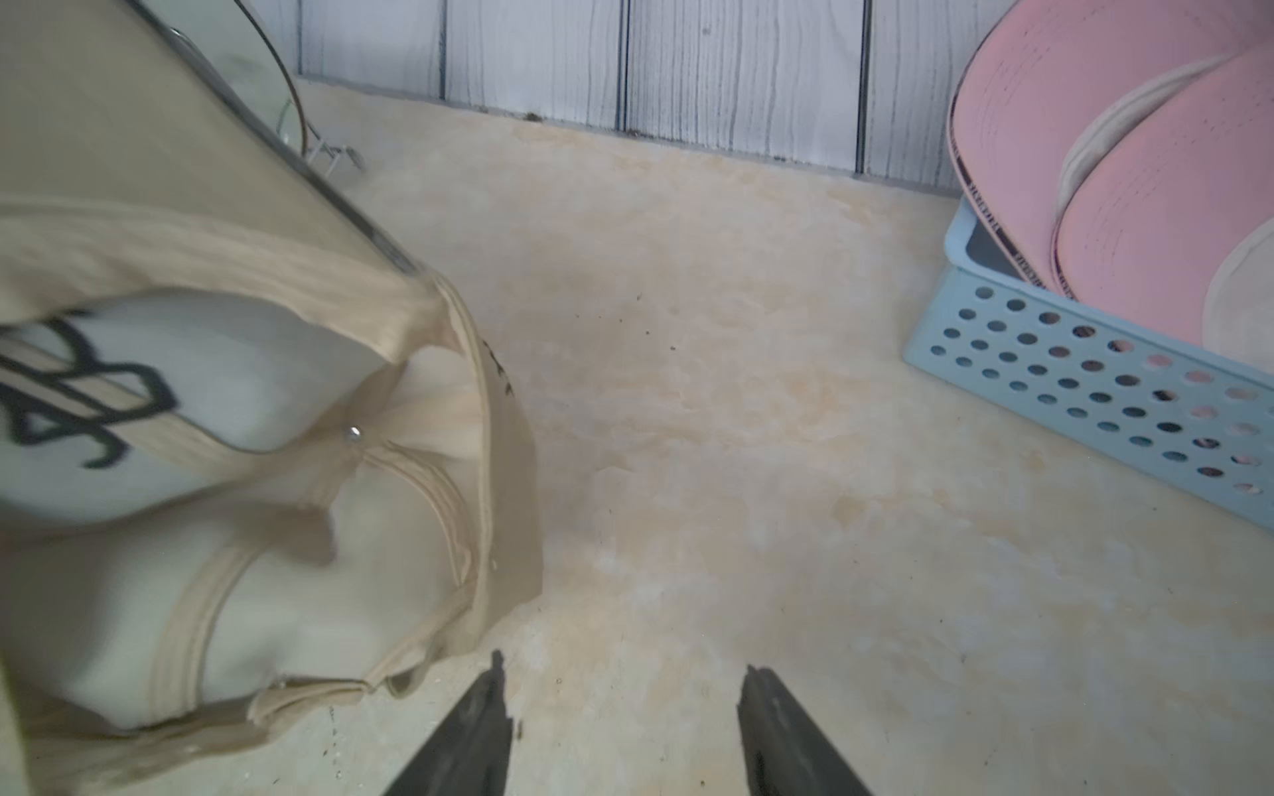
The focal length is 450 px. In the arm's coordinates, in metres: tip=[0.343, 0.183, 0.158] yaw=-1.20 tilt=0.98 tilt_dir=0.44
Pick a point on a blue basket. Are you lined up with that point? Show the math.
Blue basket: pixel (1156, 402)
Going straight down, the gripper lands at: (657, 687)
Gap right in the picture ≈ 0.233 m
Gap up in the picture ≈ 0.109 m
Picture right, in the arm's axes = (cos(yaw), sin(yaw)) = (cos(-1.20), sin(-1.20)) = (0.362, -0.932)
Picture up, in the arm's axes = (-sin(yaw), cos(yaw)) = (0.932, 0.362)
Move = gap right × picture right + gap up × picture up = 0.233 × (0.362, -0.932) + 0.109 × (0.932, 0.362) = (0.186, -0.178) m
Target = tip + move = (0.343, 0.183) + (0.186, -0.178) = (0.529, 0.005) m
Distance to move = √(0.186² + (-0.178)²) = 0.257 m
Lined up (within 0.02 m)? 0.257 ≥ 0.02, so no
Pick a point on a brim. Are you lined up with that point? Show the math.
Brim: pixel (1072, 70)
Going straight down, the gripper lands at: (657, 687)
Gap right in the picture ≈ 0.217 m
Gap up in the picture ≈ 0.252 m
Picture right, in the arm's axes = (cos(yaw), sin(yaw)) = (cos(-1.20), sin(-1.20)) = (0.362, -0.932)
Picture up, in the arm's axes = (-sin(yaw), cos(yaw)) = (0.932, 0.362)
Move = gap right × picture right + gap up × picture up = 0.217 × (0.362, -0.932) + 0.252 × (0.932, 0.362) = (0.313, -0.111) m
Target = tip + move = (0.343, 0.183) + (0.313, -0.111) = (0.656, 0.072) m
Distance to move = √(0.313² + (-0.111)²) = 0.332 m
Lined up (within 0.02 m)? 0.332 ≥ 0.02, so no
